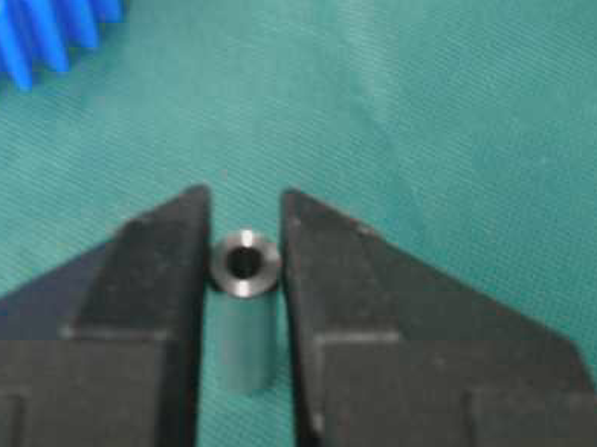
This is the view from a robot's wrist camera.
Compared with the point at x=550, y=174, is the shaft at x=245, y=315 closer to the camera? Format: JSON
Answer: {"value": true}
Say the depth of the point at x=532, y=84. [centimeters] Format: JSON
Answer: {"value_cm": 23.3}
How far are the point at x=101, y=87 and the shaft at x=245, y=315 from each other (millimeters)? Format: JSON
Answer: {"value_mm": 99}
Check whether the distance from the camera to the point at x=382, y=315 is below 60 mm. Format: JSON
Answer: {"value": false}
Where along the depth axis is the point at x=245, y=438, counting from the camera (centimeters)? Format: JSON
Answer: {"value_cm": 19.3}
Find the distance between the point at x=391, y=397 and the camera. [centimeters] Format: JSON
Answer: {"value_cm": 8.9}
